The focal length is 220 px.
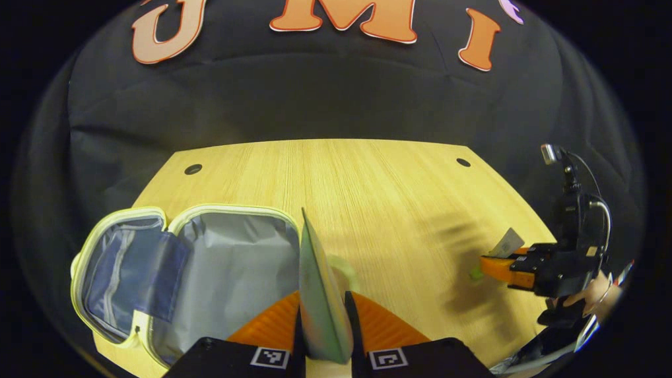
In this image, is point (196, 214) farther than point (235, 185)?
No

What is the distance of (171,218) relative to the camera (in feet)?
1.118

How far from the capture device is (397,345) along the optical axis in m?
0.064

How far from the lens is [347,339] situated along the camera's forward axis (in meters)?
0.071

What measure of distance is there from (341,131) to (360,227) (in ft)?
1.187

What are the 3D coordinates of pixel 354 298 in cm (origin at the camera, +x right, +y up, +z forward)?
(1.2, -7.9, 11.8)

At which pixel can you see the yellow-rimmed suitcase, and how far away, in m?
(196, 272), 0.245 m

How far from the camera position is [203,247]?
286 mm

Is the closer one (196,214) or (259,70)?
(196,214)

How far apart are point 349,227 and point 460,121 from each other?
57.8 centimetres

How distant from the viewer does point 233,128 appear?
0.560m

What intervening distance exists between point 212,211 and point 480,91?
0.840 metres

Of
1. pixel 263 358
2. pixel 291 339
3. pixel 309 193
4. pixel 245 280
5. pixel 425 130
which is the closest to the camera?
pixel 263 358

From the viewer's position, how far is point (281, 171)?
19.39 inches

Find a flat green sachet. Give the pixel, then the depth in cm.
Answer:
(319,293), 9.2 cm

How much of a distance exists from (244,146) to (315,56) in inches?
14.41

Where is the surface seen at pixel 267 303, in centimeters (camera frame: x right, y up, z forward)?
(-8.9, -16.8, 22.7)

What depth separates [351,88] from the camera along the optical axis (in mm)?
500

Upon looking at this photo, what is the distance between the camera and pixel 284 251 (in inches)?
11.81
